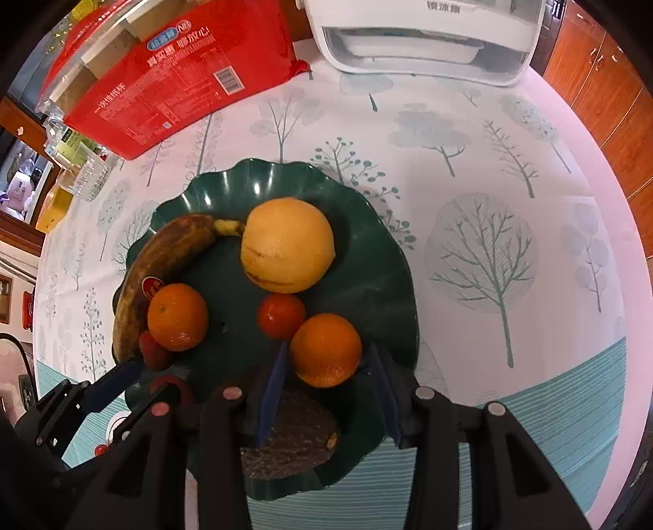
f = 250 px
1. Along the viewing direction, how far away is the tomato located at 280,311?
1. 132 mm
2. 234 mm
1
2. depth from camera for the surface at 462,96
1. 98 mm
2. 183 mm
2
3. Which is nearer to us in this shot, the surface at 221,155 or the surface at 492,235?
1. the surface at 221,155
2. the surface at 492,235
2
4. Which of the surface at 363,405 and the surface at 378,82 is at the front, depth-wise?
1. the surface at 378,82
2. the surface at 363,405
2
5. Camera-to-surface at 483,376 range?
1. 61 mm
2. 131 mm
2
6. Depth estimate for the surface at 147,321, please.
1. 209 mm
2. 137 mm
2
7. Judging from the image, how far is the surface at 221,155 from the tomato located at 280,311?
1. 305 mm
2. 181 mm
2
